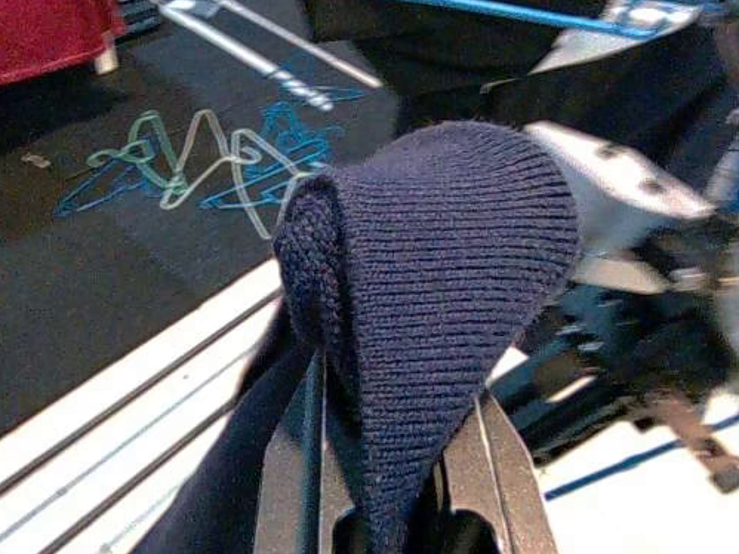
- From the camera, how far is the surface at (74, 471)? Answer in millimetres. Just the number.
= 891
- If I'm looking through this camera, how far away is the surface at (422, 242)? Answer in millimetres. Just the number.
= 75
- Between the surface at (483, 157) and the surface at (298, 523), which is further from where the shot was taken?
= surface at (483, 157)
- what depth is the surface at (18, 494) at
Answer in millimetres. Just the number.
= 859
- Camera-to-surface at (449, 476) range? Answer in millimetres. Just the number.
= 68
